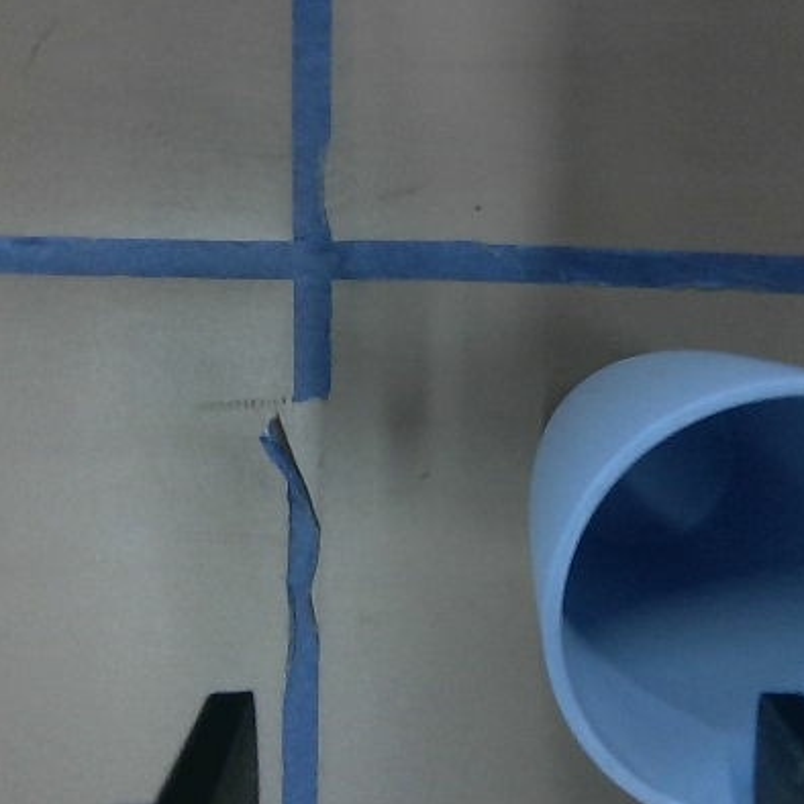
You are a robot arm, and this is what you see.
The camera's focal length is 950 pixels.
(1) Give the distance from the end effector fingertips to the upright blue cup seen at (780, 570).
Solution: 9.9 cm.
